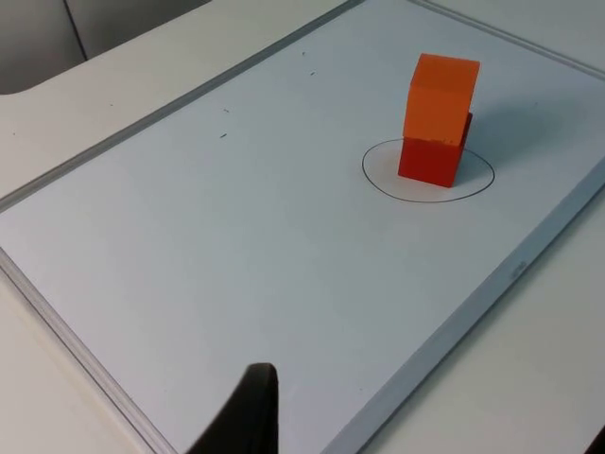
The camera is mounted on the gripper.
Input: Say the depth of the spot at pixel (192, 26). (in metres) Digits only.
Output: 0.754
Input: Next: the spot at pixel (44, 279) or the spot at pixel (54, 394), which is closer to the camera?
Output: spot at pixel (54, 394)
Input: Is the distance from the camera to the spot at pixel (252, 67) smaller than the distance from the camera to the spot at pixel (238, 248)?
Output: nope
Input: Depth estimate for the spot at pixel (311, 33), please. (in metres) Digits only.
Output: 0.718
Input: How far back from the lens is the spot at pixel (211, 100) (metres)? Digits only.
Output: 0.635
Input: How far is the spot at pixel (192, 26) to the spot at pixel (238, 248) (metres)? Digits only.
Output: 0.394
Input: What distance separates the spot at pixel (211, 100) from the spot at pixel (44, 279) (metres)? Digits only.
Output: 0.264
Input: I'd like to know the distance between the spot at pixel (311, 33) and the spot at pixel (54, 394). (in metres) Digits only.
Output: 0.507
